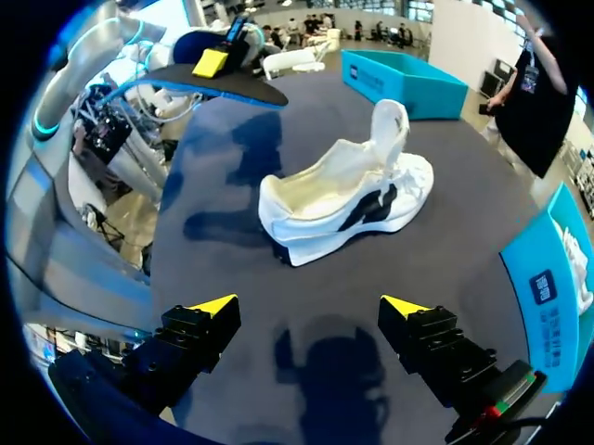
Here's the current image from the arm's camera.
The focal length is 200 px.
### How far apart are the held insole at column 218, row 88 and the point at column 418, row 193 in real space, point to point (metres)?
Roughly 0.276 meters.

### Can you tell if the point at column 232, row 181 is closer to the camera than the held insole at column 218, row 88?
No.

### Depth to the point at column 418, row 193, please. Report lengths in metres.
The depth is 0.251 meters.

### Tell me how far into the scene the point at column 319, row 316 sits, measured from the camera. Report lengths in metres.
Estimated at 0.233 meters.

